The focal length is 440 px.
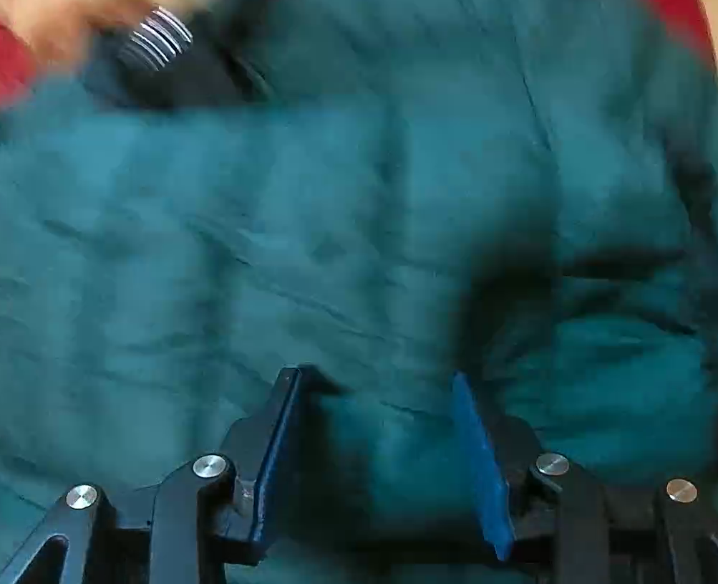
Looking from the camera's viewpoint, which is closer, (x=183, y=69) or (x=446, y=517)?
(x=446, y=517)

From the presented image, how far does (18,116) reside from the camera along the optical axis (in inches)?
8.85

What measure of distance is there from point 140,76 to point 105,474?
190 mm

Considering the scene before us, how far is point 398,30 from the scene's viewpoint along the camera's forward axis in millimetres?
165

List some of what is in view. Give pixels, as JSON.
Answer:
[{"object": "jacket", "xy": [240, 221]}]

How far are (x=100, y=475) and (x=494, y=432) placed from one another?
4.73 inches

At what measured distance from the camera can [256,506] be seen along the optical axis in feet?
0.234

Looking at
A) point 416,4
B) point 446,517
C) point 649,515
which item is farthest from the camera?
point 416,4

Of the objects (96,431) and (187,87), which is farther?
(187,87)

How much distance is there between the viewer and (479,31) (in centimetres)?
15.7

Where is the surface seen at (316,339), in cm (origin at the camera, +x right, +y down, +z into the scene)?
(-1.2, 1.3, 12.5)

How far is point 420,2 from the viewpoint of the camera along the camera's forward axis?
16.0cm

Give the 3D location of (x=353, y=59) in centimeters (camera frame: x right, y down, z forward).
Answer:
(-0.3, -10.1, 17.3)

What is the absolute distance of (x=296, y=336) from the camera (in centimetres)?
12.6

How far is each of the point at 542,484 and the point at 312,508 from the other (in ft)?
0.215

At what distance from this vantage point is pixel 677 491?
62 millimetres

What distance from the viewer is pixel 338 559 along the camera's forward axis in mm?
108

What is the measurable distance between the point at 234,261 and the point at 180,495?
0.083 metres
